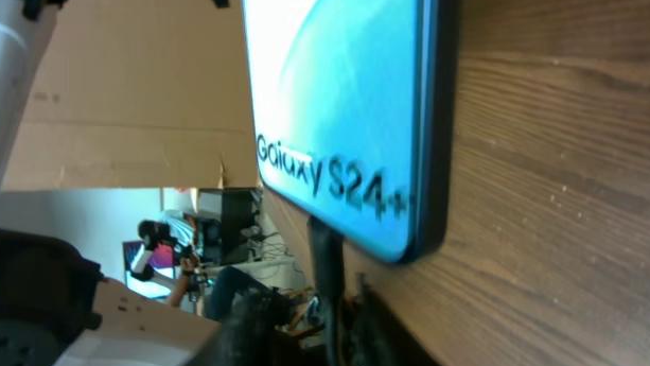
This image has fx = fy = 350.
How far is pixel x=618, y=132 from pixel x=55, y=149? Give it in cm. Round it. 88 cm
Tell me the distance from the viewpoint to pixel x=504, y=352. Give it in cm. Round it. 28 cm
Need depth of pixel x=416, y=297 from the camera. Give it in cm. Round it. 38 cm
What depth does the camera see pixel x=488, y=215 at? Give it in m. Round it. 0.30 m
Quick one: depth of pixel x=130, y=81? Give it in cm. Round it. 72 cm
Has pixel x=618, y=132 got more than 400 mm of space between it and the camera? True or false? false
